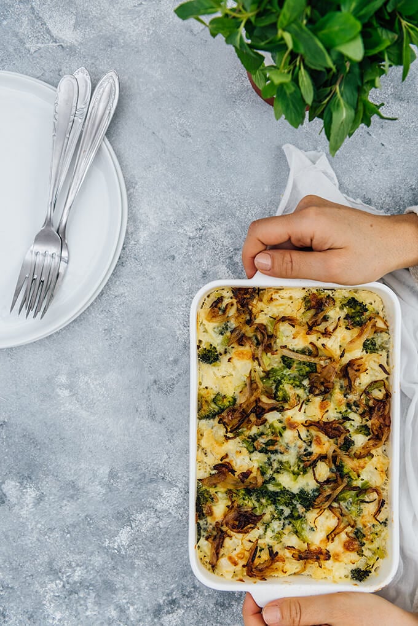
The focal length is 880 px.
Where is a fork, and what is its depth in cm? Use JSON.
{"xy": [67, 161], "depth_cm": 74.0}
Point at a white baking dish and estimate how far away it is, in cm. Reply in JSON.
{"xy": [301, 580], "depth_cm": 67.5}
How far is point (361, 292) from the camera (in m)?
0.687
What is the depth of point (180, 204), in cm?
76.4
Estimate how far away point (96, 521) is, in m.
0.765
